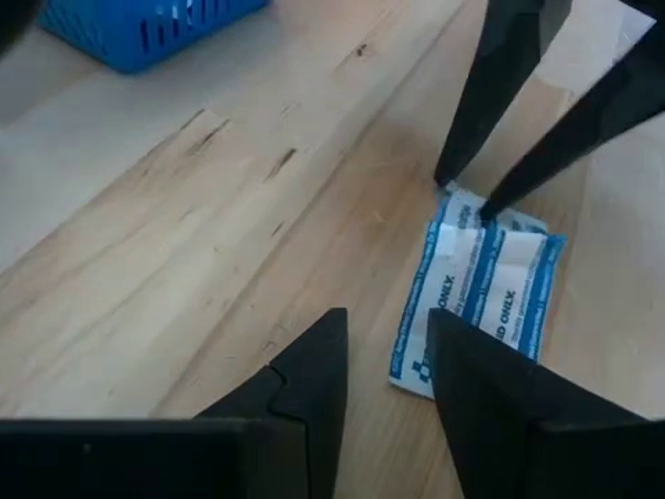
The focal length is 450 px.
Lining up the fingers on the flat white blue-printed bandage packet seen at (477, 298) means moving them 1.0in right and 0.0in up.
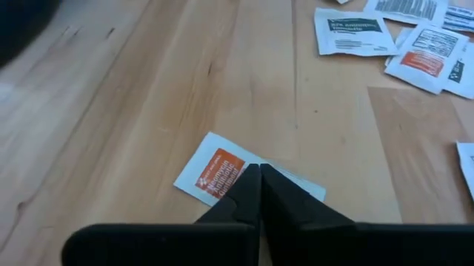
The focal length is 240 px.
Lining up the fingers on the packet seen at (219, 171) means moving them 0.7in left and 0.3in up.
